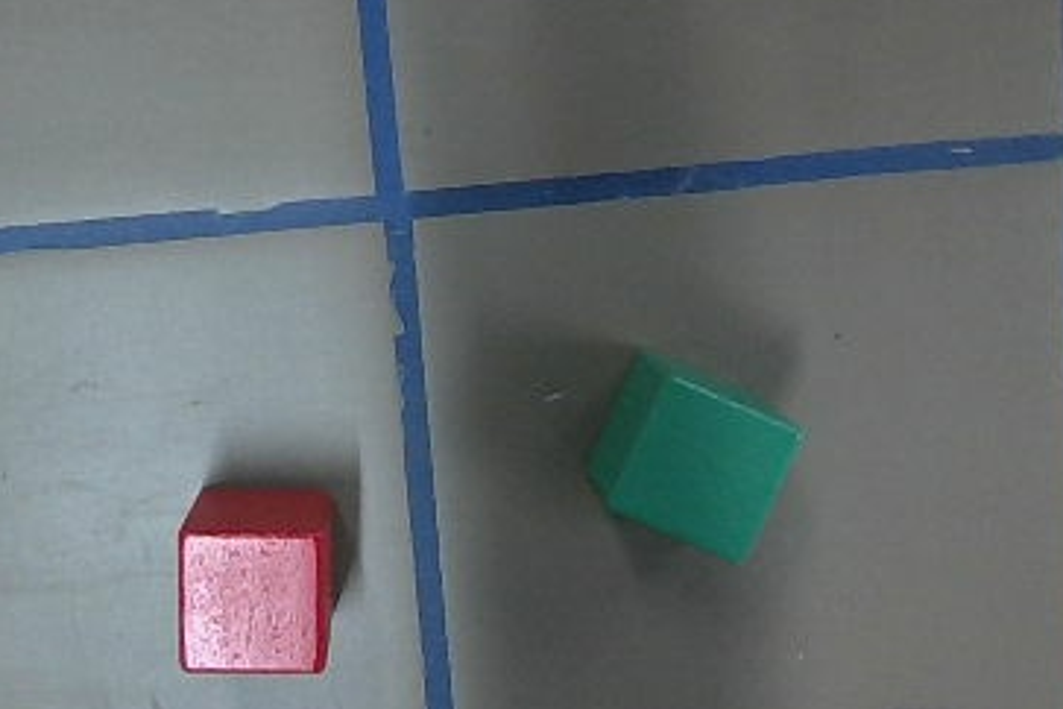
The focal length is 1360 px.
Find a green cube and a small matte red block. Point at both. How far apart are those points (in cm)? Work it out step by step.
Green cube: pixel (689, 464), depth ≈ 44.0 cm
Small matte red block: pixel (256, 546), depth ≈ 44.8 cm
Difference in the image plane ≈ 14.4 cm
Depth difference = 44.8 - 44.0 = 0.8 cm
Total distance = √(difference in the image plane² + depth difference²) = √(14.4² + 0.8²) = 14.4 cm
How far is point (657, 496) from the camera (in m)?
0.441
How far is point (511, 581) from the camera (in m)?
0.500
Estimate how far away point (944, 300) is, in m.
0.484
